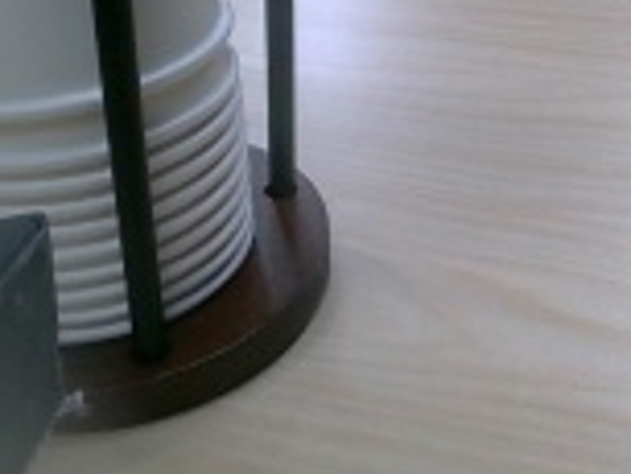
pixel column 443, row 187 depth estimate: 0.252 meters
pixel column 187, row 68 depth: 0.169 meters
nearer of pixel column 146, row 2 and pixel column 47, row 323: pixel column 47, row 323
